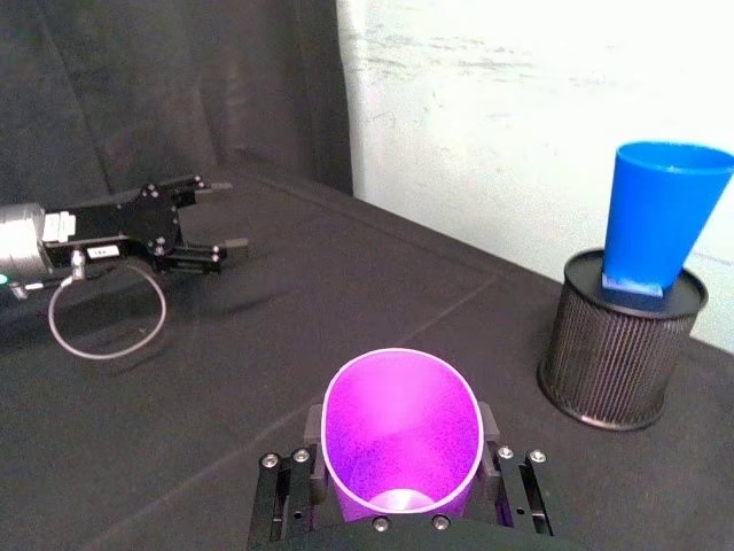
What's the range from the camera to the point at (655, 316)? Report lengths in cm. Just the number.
26.0
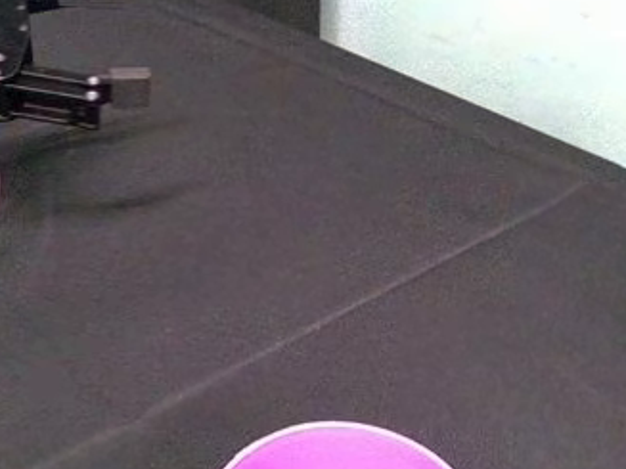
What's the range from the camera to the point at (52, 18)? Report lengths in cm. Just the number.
72.0
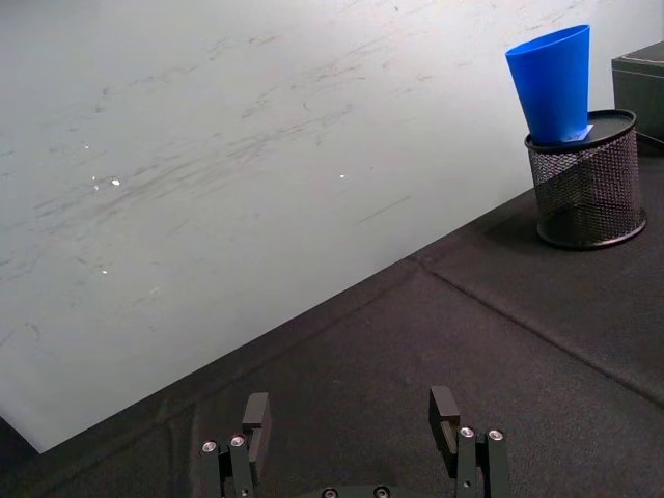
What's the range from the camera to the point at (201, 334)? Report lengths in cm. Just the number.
71.0
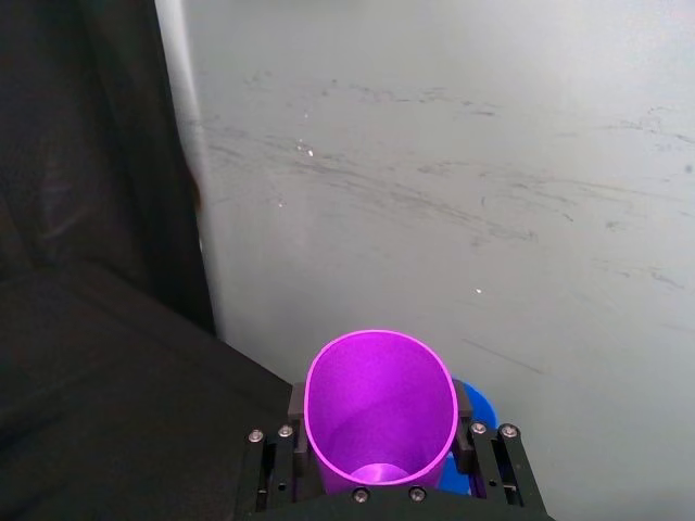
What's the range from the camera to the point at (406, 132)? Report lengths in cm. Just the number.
58.3
